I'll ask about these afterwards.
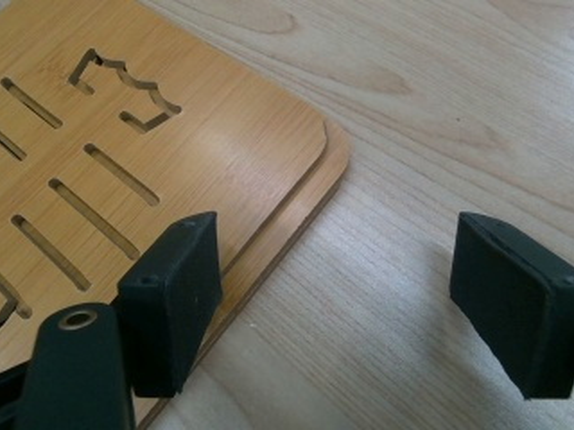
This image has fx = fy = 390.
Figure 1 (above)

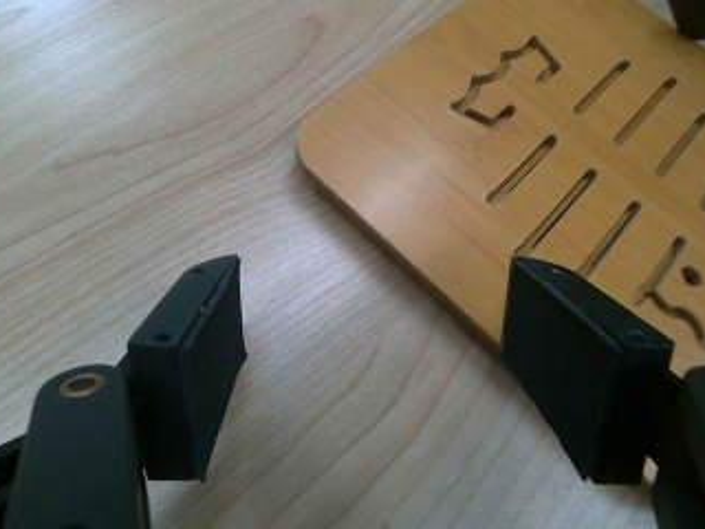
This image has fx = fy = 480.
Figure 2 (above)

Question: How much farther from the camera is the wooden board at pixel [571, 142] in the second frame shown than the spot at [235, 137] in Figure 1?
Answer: 1.7 inches

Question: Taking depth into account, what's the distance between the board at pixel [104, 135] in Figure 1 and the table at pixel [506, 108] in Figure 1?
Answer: 5.0 inches

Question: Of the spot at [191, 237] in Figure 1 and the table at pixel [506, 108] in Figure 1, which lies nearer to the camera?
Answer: the spot at [191, 237] in Figure 1

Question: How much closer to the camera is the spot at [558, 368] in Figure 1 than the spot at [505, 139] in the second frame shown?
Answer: 3.2 inches

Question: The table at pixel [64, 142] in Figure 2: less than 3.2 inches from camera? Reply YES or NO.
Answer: NO

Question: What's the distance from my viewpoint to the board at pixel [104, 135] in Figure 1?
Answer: 4.5 inches

